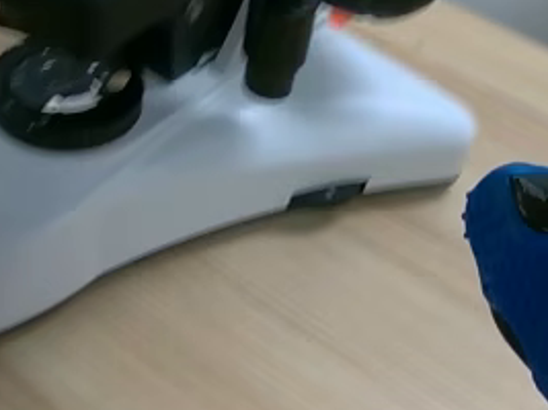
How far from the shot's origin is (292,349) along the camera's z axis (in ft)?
1.177

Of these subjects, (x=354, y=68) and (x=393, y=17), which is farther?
(x=354, y=68)

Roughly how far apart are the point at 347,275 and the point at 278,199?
0.050 m

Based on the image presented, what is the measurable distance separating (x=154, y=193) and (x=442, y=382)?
15.1cm

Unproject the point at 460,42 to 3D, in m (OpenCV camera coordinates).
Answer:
(0.128, -0.112, 0.550)

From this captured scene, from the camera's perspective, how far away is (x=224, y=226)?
400 mm

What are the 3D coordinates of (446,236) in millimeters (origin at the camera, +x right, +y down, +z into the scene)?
(89, 16, 420)

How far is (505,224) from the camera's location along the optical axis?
0.114 metres

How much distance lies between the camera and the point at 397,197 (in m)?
0.434

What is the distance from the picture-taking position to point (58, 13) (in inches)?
8.15

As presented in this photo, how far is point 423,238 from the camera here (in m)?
0.417

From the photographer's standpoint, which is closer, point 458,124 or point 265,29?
point 265,29

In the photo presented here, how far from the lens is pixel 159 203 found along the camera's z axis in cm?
34.1

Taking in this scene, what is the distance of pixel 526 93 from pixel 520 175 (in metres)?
0.432

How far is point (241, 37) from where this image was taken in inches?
14.08

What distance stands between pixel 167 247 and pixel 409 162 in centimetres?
13.3

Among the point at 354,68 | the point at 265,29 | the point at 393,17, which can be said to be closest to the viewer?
the point at 265,29

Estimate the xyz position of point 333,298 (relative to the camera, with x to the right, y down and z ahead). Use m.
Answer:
(0.028, 0.044, 0.381)

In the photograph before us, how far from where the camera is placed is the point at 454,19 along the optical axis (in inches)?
22.39

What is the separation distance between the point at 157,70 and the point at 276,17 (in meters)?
0.063

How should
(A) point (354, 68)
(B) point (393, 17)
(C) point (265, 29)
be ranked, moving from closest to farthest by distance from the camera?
(C) point (265, 29) < (B) point (393, 17) < (A) point (354, 68)

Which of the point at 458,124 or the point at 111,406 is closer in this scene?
the point at 111,406
